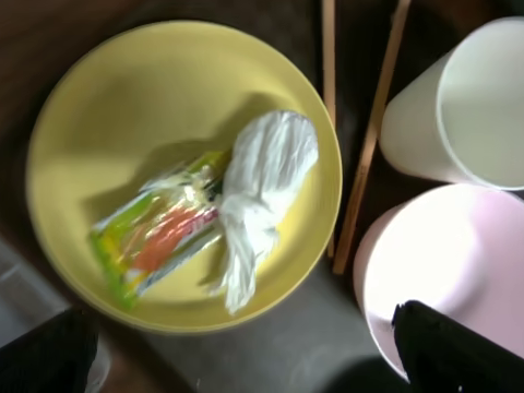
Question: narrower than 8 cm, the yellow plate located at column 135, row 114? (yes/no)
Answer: no

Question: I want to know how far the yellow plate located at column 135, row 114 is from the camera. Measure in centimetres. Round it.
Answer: 22 cm

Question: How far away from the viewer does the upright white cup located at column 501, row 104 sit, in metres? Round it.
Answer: 0.19 m

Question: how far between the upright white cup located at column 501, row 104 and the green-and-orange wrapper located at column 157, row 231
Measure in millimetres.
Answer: 202 mm

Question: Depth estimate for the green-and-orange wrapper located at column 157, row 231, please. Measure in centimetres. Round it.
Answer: 21 cm

